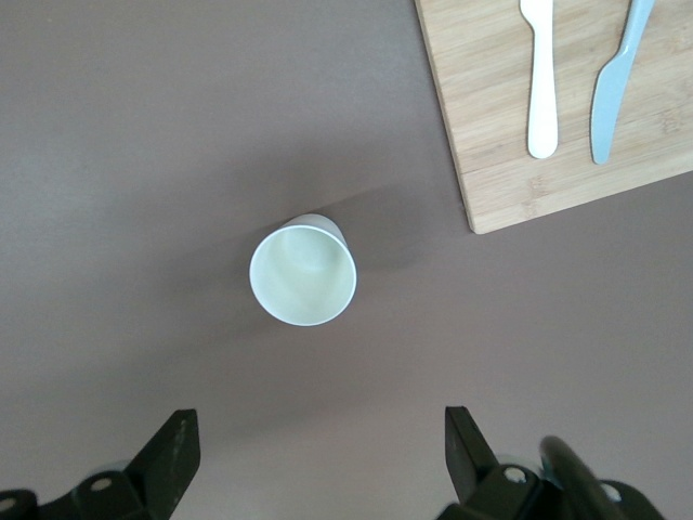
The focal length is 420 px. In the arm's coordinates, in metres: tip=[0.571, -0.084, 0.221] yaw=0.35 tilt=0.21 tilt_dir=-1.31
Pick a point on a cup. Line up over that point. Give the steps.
Cup: at (301, 264)
Spot straight below the gripper: (337, 255)
Gap right in the image ~ -0.033 m
Gap up in the image ~ -0.015 m
Image right, in the arm's axes = (cos(yaw), sin(yaw)) = (cos(0.35), sin(0.35)) = (0.939, 0.343)
Image up, in the arm's axes = (-sin(yaw), cos(yaw)) = (-0.343, 0.939)
Move = gap right * image right + gap up * image up = -0.033 * (0.939, 0.343) + (-0.015) * (-0.343, 0.939) = (-0.026, -0.025) m
New position = tip + move = (0.571, -0.084) + (-0.026, -0.025) = (0.545, -0.109) m
Distance to move = sqrt((-0.026)**2 + (-0.025)**2) = 0.036 m
Already lined up (within 0.02 m)? 0.036 >= 0.02, so no
